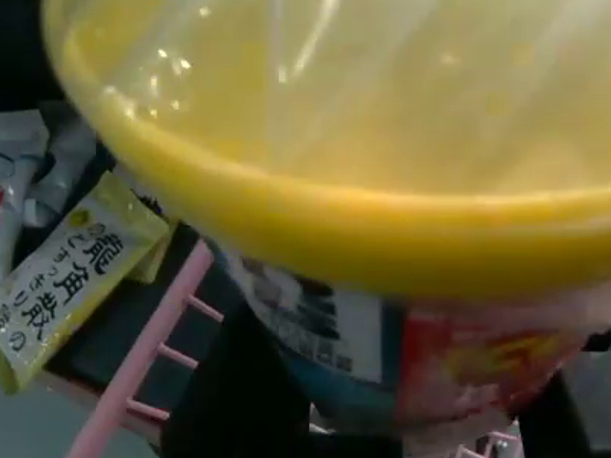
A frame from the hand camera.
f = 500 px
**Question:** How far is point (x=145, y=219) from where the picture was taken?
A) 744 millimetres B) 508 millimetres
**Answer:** B

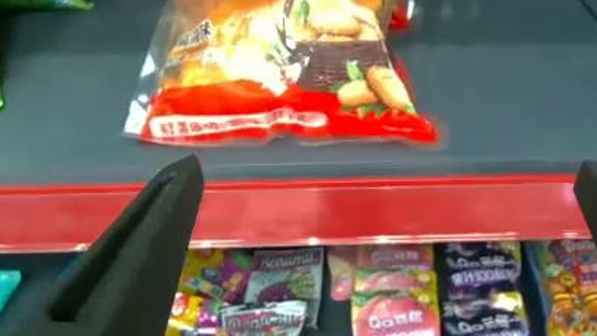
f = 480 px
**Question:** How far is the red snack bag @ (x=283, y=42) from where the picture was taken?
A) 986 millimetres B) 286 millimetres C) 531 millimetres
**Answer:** B

